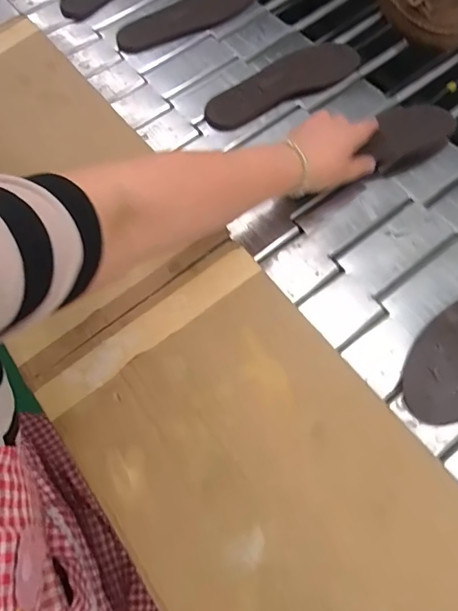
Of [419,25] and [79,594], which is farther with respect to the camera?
[419,25]

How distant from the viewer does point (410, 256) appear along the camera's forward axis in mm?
506

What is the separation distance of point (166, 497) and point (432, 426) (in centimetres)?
25.4

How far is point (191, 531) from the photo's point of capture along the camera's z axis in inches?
14.72

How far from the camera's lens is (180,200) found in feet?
1.204

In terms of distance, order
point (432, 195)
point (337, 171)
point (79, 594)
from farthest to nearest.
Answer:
point (432, 195)
point (337, 171)
point (79, 594)

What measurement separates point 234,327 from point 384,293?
0.173 metres

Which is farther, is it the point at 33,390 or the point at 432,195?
the point at 432,195

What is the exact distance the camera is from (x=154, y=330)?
43.4 cm

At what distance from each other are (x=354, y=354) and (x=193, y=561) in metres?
0.240

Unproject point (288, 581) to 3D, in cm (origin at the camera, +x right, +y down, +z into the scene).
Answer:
(4.3, 20.8, 36.5)

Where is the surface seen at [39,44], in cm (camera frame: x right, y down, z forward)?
(-25.5, -35.0, 55.5)

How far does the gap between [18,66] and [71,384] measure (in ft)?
1.397

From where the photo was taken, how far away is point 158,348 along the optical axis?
0.429 meters

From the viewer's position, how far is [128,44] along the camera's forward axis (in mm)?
627

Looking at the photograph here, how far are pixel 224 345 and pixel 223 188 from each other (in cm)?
14.7

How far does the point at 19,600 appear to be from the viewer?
0.817 ft

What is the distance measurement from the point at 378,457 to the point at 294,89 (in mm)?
456

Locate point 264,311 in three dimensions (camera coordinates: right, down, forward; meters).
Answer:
(0.033, 0.004, 0.445)

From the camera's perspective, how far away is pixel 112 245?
0.343 meters

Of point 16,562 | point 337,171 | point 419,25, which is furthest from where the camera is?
point 419,25

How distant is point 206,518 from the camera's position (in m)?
0.377

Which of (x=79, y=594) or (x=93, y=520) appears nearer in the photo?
(x=79, y=594)
